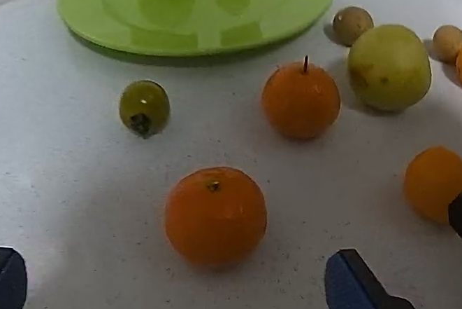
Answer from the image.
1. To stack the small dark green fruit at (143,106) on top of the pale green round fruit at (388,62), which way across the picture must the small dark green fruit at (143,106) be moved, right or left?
right
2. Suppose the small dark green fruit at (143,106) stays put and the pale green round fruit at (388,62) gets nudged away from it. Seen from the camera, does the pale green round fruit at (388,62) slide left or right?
right
